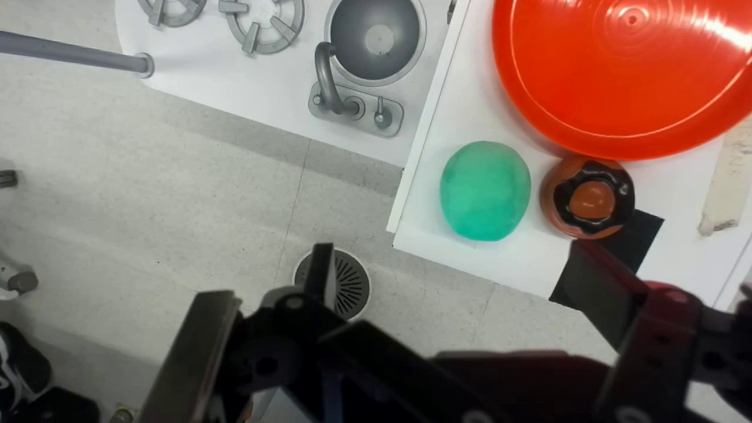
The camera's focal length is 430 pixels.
Operator: Determine whether the pee plush toy seen at (484, 191) is narrower than 3.3 centimetres. Answer yes or no.
Robot: no
Operator: Which one is closer to the lens, the toy sink seen at (376, 42) or the orange plate seen at (635, 77), in this image?
Robot: the orange plate
Operator: Let me know the depth of the pee plush toy seen at (484, 191).
Robot: ~27.8 centimetres
